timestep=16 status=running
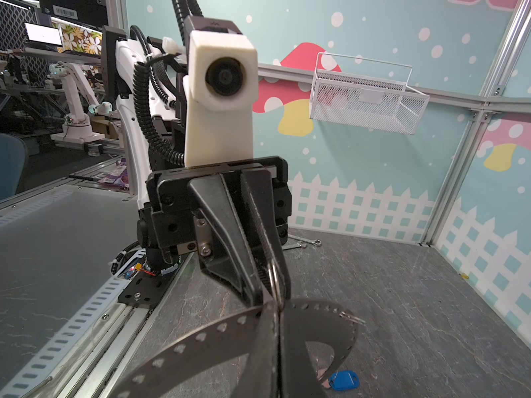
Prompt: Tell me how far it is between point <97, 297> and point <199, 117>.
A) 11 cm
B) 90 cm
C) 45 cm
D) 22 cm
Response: C

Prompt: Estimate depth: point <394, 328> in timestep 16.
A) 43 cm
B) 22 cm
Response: A

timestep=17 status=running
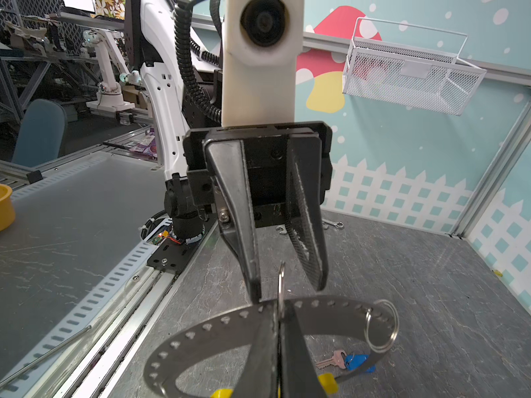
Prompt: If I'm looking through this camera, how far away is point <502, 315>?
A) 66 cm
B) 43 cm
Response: B

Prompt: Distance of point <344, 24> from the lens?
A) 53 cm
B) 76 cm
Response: A

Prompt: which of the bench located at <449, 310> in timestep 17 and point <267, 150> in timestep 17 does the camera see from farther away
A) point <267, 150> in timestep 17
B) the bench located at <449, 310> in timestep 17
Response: B

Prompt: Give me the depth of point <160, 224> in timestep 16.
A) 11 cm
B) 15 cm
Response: B

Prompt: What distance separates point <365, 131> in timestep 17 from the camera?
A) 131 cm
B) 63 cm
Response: B

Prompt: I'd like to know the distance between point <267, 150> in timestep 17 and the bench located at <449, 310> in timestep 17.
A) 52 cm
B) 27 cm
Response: A

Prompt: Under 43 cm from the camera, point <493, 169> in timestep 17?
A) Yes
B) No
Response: B

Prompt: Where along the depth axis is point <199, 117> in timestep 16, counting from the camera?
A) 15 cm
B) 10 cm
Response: A

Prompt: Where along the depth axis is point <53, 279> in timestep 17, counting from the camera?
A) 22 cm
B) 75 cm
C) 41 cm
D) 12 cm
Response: C

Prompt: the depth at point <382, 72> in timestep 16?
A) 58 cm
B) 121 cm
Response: A

